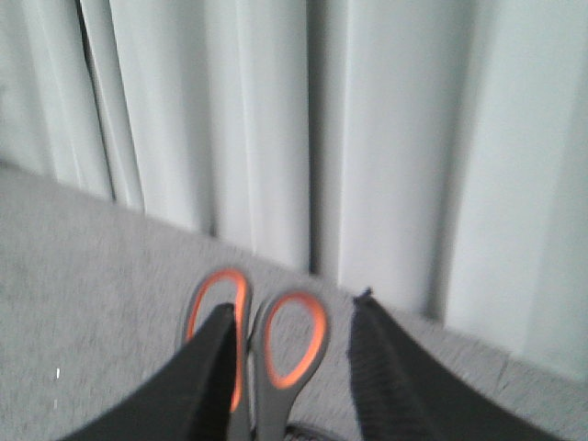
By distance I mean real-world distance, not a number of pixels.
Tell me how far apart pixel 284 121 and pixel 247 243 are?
0.19 metres

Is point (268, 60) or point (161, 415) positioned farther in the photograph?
point (268, 60)

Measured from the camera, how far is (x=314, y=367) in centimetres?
22.6

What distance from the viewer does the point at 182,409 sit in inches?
2.68

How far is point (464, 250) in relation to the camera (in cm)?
40.8

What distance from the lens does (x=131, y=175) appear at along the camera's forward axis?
62.4 centimetres

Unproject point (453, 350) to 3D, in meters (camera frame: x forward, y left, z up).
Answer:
(0.408, -0.140, -0.126)

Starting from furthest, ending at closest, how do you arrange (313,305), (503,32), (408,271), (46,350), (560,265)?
(408,271)
(46,350)
(560,265)
(503,32)
(313,305)

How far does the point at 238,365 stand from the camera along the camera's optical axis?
10.3 cm

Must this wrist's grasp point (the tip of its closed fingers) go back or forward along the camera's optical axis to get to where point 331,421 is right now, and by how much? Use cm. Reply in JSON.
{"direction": "forward", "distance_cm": 21.9}

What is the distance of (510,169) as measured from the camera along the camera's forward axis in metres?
0.36

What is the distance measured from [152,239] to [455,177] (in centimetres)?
37.3

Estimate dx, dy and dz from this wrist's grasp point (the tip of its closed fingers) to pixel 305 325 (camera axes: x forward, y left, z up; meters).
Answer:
(0.316, -0.007, -0.079)

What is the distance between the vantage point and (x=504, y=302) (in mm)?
399

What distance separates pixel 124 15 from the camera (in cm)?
50.1

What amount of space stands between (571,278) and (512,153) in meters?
0.11

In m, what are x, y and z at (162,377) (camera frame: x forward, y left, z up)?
(0.078, 0.023, -0.029)

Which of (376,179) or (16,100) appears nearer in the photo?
(376,179)

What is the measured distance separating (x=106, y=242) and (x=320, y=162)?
0.958ft

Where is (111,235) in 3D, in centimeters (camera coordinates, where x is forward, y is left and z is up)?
(58.1, 23.8, -3.2)

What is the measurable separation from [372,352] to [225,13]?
1.542 feet

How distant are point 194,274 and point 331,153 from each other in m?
0.20

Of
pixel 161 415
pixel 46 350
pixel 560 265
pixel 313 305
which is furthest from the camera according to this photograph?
pixel 46 350

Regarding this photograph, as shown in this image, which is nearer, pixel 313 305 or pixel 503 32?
pixel 313 305

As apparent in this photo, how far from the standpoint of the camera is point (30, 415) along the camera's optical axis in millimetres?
333

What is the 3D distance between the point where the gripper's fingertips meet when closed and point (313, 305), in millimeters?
121

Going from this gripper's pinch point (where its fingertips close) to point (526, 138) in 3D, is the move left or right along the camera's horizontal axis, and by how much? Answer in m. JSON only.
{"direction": "right", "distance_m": 0.170}
